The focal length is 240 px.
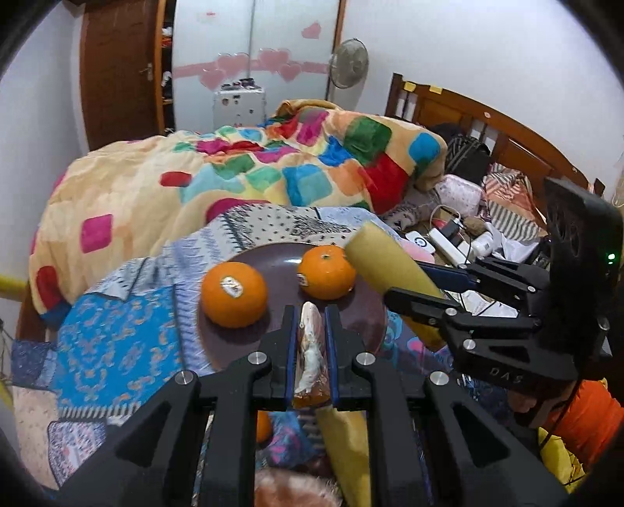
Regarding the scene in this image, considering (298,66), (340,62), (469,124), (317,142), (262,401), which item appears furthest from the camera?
(298,66)

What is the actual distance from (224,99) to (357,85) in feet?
3.492

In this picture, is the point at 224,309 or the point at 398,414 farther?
the point at 224,309

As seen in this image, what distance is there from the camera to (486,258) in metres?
0.168

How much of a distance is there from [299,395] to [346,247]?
108 mm

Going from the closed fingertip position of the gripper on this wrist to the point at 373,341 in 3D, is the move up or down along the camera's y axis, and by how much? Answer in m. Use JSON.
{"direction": "down", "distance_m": 0.050}

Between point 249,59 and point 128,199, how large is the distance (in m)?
1.701

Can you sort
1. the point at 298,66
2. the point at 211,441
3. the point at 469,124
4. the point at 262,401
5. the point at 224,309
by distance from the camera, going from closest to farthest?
1. the point at 211,441
2. the point at 262,401
3. the point at 224,309
4. the point at 469,124
5. the point at 298,66

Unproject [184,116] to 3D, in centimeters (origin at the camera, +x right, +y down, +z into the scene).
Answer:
(-99.8, -104.7, 145.3)

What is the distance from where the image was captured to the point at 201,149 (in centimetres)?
72.4

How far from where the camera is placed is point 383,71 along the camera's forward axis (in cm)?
133.9

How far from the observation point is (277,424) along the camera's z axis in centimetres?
16.2

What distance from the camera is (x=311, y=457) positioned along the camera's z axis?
14.1cm

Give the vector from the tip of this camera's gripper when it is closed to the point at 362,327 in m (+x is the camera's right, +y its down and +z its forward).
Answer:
(0.050, 0.042, 0.100)

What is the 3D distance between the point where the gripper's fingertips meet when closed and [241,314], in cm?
9.4

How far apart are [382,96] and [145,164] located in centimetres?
162.4

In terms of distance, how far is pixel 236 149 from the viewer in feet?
2.513

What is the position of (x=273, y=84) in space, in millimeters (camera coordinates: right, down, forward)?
(-320, -1384, 1615)

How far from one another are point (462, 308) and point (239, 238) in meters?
0.333

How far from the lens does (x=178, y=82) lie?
4.102ft

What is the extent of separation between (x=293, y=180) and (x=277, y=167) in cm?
5.5

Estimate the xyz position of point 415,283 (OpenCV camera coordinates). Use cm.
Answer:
(7.1, 2.2, 15.3)

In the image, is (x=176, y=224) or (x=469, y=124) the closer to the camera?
(x=176, y=224)

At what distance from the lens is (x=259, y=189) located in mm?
515

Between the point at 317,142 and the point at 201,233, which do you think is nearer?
the point at 201,233

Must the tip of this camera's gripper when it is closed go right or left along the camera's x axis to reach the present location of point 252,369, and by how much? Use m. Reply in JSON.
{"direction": "left", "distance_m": 0.019}

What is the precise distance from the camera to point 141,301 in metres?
0.231
